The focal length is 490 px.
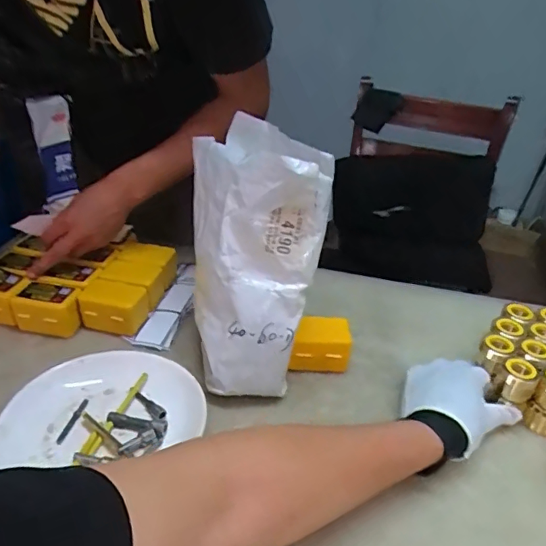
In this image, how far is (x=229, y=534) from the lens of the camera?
31.5 cm

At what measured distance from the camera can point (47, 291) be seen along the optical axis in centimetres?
65.8

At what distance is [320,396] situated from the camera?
1.950 feet

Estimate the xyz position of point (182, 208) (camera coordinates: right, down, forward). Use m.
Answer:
(-0.142, -0.102, 0.775)

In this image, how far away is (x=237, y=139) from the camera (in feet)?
2.34

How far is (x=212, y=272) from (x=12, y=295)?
284 mm

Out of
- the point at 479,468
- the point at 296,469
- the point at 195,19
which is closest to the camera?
the point at 296,469

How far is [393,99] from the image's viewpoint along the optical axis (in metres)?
1.34

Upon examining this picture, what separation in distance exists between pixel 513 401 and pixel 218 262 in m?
0.37

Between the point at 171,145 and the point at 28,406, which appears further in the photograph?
the point at 171,145

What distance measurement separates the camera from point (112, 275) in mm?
696

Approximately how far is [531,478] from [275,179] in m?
0.40

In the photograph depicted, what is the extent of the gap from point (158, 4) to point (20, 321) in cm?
43.5

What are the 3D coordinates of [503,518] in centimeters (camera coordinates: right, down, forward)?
(21.9, 23.4, 47.0)

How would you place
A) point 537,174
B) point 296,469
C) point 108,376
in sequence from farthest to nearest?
1. point 537,174
2. point 108,376
3. point 296,469

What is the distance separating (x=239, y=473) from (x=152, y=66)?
26.23 inches

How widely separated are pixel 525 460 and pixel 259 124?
1.783 feet

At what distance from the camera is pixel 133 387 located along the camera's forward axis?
0.57 m

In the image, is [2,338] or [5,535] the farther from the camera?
[2,338]

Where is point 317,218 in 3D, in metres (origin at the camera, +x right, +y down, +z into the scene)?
(0.045, -0.056, 0.502)

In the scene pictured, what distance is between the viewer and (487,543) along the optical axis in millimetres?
450

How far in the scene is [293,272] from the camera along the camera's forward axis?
52.5cm
